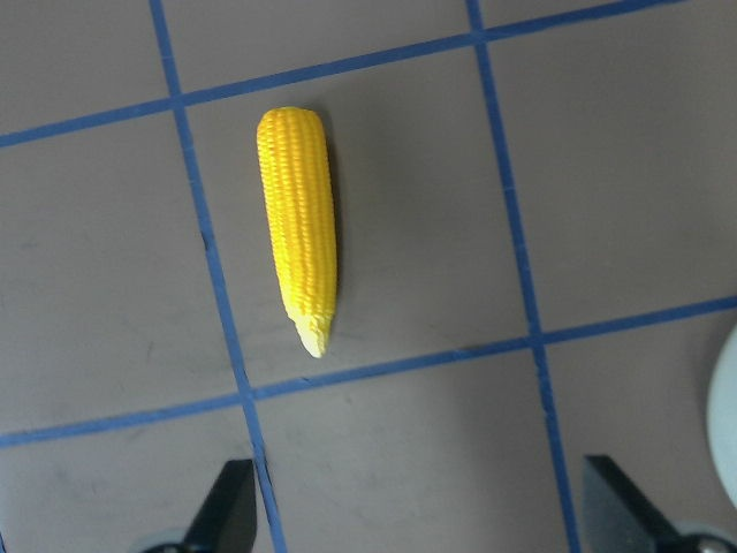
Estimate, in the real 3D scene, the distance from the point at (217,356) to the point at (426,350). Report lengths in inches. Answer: About 6.7 inches.
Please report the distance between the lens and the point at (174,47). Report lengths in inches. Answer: Maybe 16.3 inches.
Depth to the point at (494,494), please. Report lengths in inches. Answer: About 17.2 inches from the camera.
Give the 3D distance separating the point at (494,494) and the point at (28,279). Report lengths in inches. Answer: About 16.6 inches apart.
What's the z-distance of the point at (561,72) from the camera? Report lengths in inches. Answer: It's roughly 16.0 inches from the lens.
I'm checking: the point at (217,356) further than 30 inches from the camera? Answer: no
